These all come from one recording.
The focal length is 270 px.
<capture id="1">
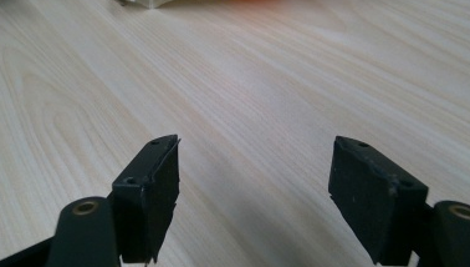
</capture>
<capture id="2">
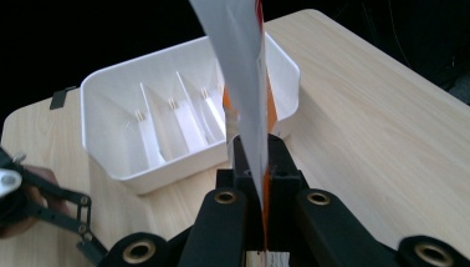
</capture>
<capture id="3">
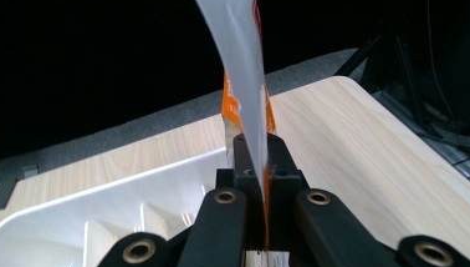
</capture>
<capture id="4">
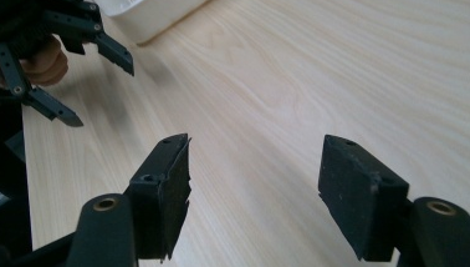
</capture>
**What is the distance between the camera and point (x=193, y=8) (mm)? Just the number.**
334

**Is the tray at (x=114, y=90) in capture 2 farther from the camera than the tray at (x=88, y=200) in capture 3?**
Yes.

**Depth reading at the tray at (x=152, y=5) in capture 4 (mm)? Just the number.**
302

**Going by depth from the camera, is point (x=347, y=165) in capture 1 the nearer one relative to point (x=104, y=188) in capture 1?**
Yes.

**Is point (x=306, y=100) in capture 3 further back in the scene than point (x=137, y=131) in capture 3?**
No.

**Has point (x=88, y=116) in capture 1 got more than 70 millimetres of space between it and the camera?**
Yes.

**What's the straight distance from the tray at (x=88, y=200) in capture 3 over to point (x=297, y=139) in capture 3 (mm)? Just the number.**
247

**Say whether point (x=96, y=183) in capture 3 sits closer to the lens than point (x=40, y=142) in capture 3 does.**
Yes.

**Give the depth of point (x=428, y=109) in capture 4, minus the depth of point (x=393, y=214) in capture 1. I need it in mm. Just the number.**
116

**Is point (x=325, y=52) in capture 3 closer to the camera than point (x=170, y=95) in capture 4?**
No.

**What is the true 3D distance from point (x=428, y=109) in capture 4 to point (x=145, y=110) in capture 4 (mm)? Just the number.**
238

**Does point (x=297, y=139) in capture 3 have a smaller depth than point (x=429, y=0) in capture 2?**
Yes.

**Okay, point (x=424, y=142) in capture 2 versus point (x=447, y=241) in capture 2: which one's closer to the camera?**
point (x=447, y=241) in capture 2

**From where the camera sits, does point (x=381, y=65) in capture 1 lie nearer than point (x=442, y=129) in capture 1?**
No.

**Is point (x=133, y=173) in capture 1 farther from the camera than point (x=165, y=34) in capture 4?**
No.

